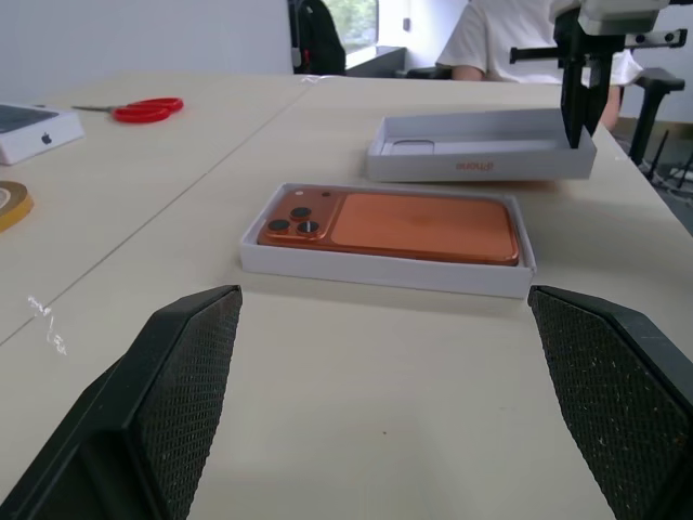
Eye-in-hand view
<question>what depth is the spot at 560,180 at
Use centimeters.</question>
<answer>34.5 centimeters.</answer>
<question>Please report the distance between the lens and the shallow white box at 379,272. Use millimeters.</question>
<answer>250 millimeters or so.</answer>
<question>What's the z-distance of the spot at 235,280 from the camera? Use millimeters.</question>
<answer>I'd estimate 262 millimeters.</answer>
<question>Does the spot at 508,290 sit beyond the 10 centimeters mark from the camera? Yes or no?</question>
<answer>yes</answer>
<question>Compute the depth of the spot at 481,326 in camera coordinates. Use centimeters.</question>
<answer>Estimated at 22.3 centimeters.</answer>
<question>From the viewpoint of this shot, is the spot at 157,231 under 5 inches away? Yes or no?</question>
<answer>no</answer>
